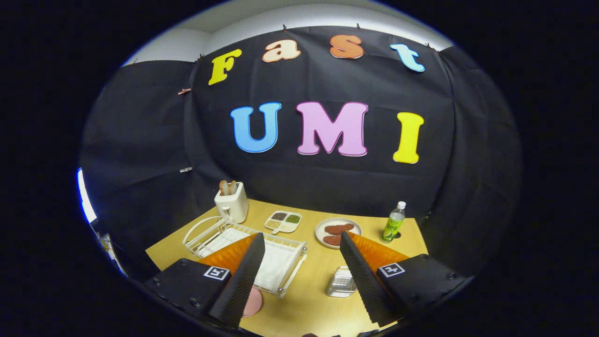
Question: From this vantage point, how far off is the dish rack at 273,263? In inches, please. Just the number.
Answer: 17.1

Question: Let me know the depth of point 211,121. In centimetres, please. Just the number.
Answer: 86.3

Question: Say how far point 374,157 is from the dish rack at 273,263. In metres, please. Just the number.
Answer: 0.699

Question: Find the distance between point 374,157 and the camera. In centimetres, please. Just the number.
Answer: 71.6

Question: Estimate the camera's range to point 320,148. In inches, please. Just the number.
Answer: 30.0

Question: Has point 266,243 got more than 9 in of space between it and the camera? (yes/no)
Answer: Yes

